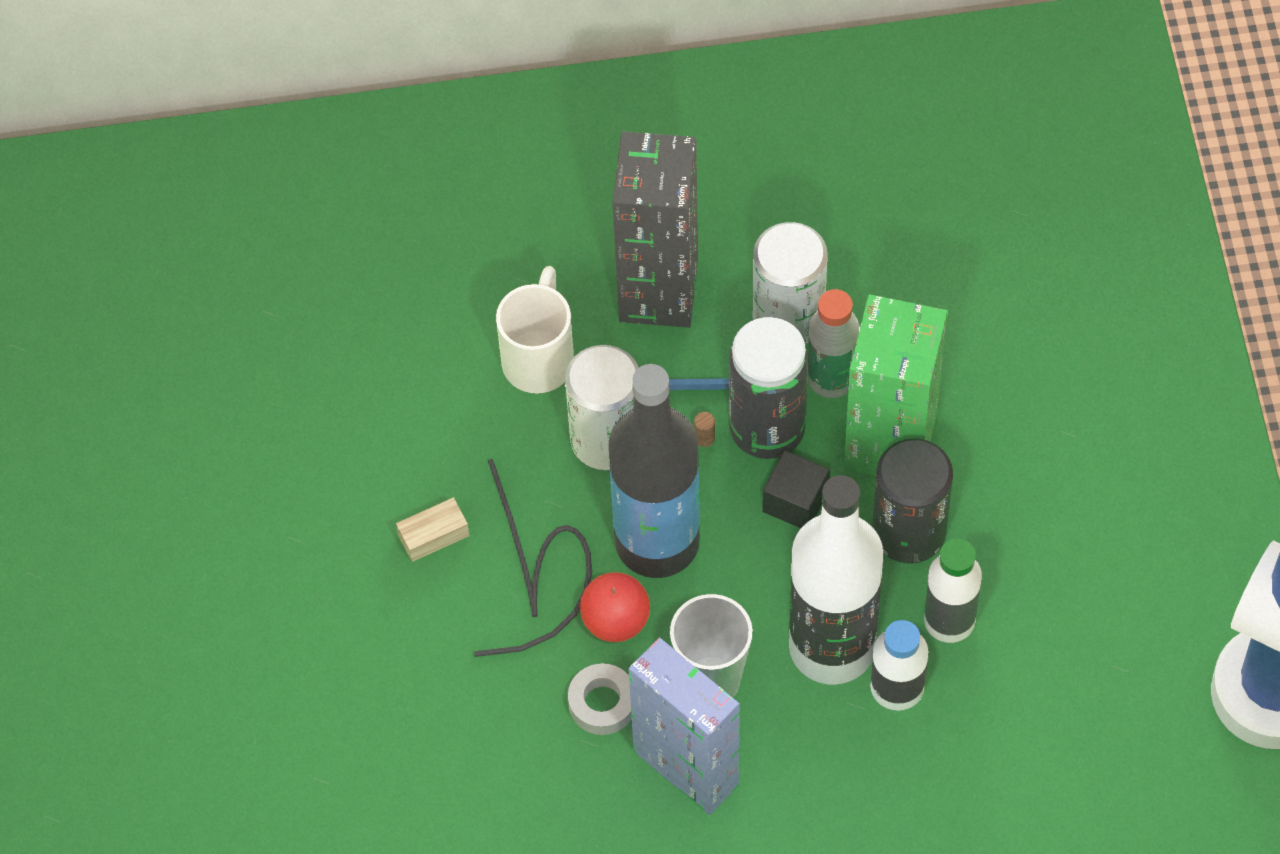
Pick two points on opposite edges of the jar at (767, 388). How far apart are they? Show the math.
Actual size ~ 6.7 cm
Edges: (729, 388), (806, 388)
Size in pixels = 806 - 729 = 77 px
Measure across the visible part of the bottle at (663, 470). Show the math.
Actual size ~ 7.4 cm
Edges: (610, 473), (698, 469)
Size in pixels = sqrt((698 - 610)**2 + (473 - 469)**2) = 88 px
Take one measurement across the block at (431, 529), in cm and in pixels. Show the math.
Actual size ~ 5.9 cm
Edges: (402, 543), (462, 516)
Size in pixels = sqrt((462 - 402)**2 + (543 - 516)**2) = 66 px
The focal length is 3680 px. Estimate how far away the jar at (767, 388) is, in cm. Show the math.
Depth = focal length * actual size / size in pixels = 3680 * 6.7 / 77 = 320.2 cm
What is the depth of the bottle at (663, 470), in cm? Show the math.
Depth = focal length * actual size / size in pixels = 3680 * 7.4 / 88 = 309.5 cm
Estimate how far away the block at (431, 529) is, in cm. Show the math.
Depth = focal length * actual size / size in pixels = 3680 * 5.9 / 66 = 329.0 cm
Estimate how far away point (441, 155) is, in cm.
346.8
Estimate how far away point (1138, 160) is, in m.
3.45
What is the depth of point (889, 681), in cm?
314.6
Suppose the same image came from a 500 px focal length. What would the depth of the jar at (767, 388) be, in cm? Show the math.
Depth = focal length * actual size / size in pixels = 500 * 6.7 / 77 = 43.5 cm
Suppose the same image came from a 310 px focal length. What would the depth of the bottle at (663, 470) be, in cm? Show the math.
Depth = focal length * actual size / size in pixels = 310 * 7.4 / 88 = 26.1 cm
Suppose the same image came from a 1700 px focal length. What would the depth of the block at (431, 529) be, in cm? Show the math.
Depth = focal length * actual size / size in pixels = 1700 * 5.9 / 66 = 152.0 cm
